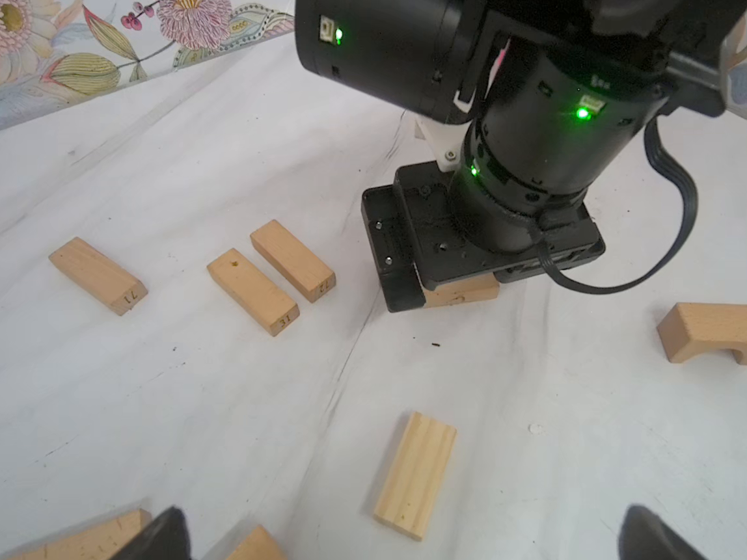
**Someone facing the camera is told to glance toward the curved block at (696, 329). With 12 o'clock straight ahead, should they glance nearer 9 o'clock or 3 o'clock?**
9 o'clock

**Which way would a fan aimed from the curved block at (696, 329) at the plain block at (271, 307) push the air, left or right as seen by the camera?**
Left

